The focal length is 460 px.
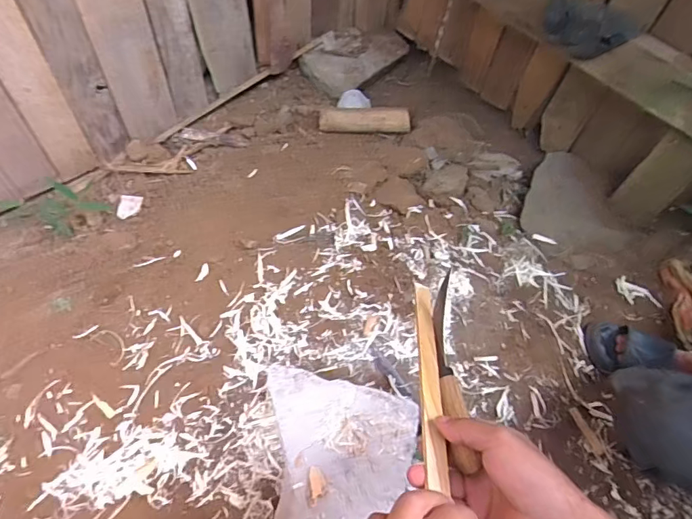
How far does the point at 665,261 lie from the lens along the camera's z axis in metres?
1.017

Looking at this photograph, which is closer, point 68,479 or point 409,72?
point 68,479

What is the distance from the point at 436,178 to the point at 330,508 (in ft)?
2.471

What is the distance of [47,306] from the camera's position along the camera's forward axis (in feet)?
2.889

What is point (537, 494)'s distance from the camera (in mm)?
304

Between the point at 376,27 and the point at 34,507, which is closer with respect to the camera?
the point at 34,507

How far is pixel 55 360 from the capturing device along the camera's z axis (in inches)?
30.88

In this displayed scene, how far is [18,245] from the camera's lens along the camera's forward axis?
3.152 ft

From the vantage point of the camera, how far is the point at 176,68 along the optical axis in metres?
1.042

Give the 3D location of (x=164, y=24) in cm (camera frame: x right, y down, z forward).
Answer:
(-38.3, -49.4, 95.9)

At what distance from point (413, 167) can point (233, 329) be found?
1.838 ft

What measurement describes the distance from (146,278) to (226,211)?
0.233 meters

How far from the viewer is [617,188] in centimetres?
100.4

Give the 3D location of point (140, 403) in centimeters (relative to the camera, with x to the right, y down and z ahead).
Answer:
(-33.9, 23.7, 75.2)

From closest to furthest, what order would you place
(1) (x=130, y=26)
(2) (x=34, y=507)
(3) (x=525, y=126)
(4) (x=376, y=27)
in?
(2) (x=34, y=507) → (1) (x=130, y=26) → (3) (x=525, y=126) → (4) (x=376, y=27)

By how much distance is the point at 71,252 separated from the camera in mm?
922

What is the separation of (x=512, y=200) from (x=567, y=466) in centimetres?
58.8

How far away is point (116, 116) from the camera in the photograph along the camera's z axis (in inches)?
40.07

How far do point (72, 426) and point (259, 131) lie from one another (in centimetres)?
76.1

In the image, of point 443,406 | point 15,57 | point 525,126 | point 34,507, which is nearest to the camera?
point 443,406

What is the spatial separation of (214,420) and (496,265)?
610 mm

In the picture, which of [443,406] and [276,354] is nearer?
[443,406]

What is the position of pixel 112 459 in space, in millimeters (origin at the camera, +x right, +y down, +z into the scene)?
(-362, 309, 707)
